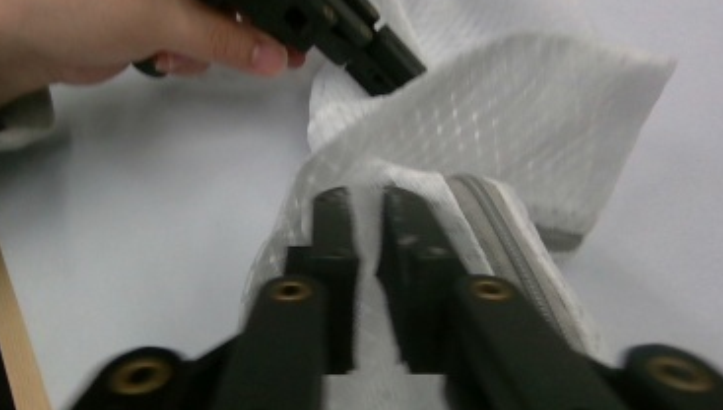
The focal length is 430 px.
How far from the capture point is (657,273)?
0.584 ft

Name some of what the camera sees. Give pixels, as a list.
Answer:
- mesh bag (532, 113)

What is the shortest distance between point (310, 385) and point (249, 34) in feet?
0.63

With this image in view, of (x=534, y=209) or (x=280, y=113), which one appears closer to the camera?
(x=534, y=209)

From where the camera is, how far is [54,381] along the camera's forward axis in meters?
0.21

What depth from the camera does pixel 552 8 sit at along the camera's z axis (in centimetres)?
22.8

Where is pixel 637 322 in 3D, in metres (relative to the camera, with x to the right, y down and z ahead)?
(0.108, 0.046, 0.171)

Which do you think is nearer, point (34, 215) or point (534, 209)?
point (534, 209)

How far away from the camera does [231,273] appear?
21.0cm

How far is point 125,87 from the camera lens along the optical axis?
0.938 feet

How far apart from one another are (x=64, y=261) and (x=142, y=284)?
0.06 m

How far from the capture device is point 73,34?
0.19m

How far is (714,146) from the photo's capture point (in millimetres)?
197

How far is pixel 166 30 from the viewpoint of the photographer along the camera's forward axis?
0.640 feet

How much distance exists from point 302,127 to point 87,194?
140mm

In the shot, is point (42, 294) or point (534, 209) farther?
point (42, 294)

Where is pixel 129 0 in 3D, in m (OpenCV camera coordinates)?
(-0.103, -0.091, 0.185)

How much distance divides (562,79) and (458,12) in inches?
4.59
